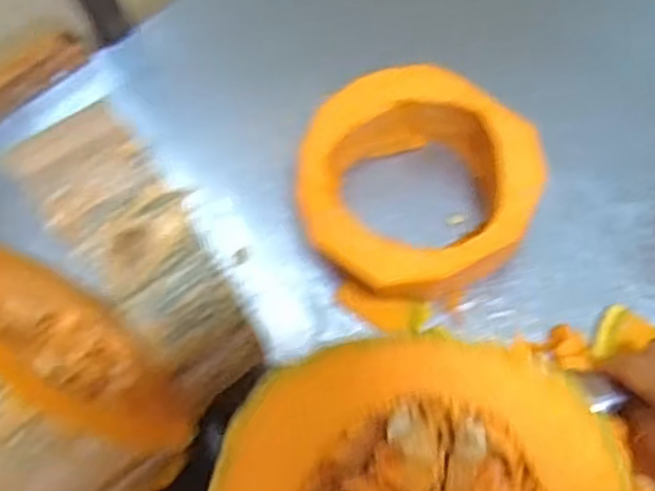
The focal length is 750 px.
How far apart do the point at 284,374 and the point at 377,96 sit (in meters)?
0.259

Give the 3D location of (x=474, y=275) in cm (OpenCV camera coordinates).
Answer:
(9.3, 1.9, 46.5)

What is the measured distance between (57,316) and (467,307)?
0.839 feet

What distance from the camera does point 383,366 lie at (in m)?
0.286

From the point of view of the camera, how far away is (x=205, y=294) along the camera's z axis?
35.5 centimetres

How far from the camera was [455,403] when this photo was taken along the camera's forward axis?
0.919 feet

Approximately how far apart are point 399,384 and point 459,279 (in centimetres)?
18.8

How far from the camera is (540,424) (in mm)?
271

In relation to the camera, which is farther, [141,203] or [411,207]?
[411,207]

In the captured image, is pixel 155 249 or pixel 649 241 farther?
pixel 649 241

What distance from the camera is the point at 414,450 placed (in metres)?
0.278

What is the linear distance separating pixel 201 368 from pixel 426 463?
0.141m

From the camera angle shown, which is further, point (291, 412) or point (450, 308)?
point (450, 308)

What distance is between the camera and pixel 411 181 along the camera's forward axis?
55.0cm

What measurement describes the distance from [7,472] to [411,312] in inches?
9.91

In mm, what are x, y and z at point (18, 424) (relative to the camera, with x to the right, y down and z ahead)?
(-135, 79, 346)

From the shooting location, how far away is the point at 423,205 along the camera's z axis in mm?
545

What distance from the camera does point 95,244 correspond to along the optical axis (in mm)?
341

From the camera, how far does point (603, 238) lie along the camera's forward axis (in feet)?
1.679

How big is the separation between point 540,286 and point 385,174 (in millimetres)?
141

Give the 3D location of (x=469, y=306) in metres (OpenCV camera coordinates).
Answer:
(0.098, 0.042, 0.503)

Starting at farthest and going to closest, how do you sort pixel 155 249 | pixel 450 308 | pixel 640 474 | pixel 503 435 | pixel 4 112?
pixel 4 112, pixel 450 308, pixel 640 474, pixel 155 249, pixel 503 435

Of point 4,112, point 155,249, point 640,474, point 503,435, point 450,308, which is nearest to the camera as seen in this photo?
point 503,435
